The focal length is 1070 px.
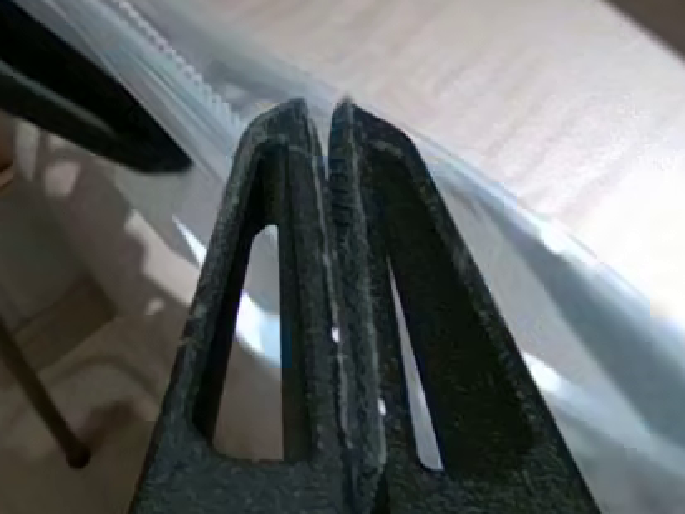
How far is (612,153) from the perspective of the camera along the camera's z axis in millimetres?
389

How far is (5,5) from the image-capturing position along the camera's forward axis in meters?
0.20

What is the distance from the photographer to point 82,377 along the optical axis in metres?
1.24

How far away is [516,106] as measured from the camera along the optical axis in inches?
15.74

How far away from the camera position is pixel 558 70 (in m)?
0.41

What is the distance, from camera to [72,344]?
4.123 feet

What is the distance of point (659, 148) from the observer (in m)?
0.39

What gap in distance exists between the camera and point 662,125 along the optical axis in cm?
39.2
